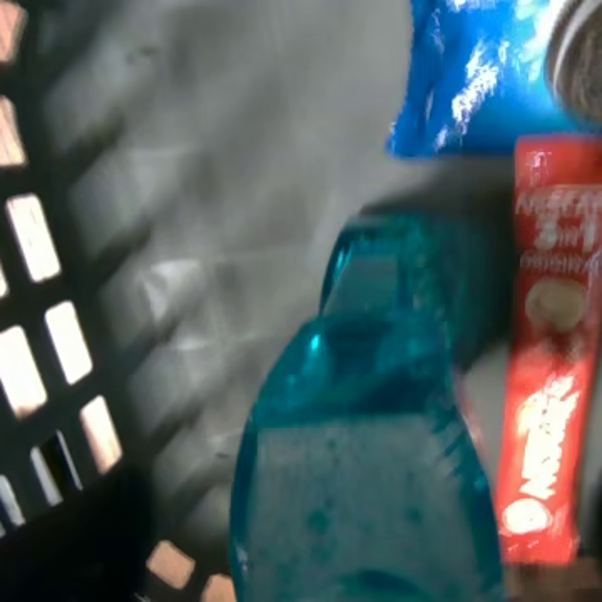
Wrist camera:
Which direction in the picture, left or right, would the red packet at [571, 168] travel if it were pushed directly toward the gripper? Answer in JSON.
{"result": "left"}
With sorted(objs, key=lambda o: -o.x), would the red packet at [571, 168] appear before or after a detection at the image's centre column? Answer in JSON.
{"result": "before"}
